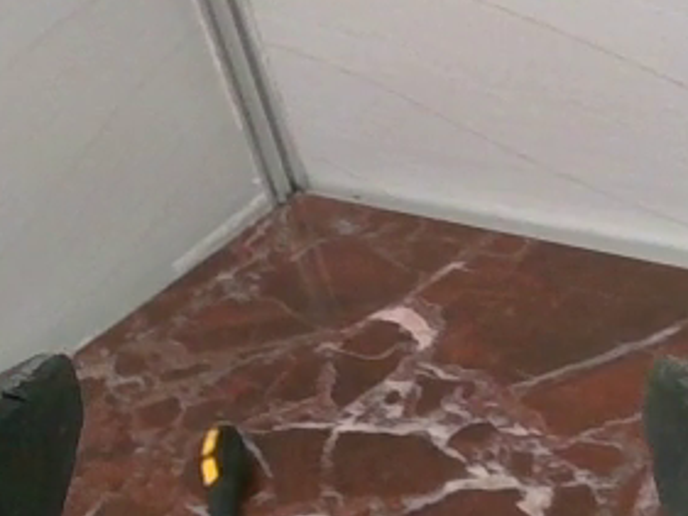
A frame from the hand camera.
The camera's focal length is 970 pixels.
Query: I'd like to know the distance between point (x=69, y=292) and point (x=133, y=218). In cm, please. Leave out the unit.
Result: 8
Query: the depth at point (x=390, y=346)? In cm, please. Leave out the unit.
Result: 65
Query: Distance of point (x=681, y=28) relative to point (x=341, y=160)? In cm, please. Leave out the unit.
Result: 37
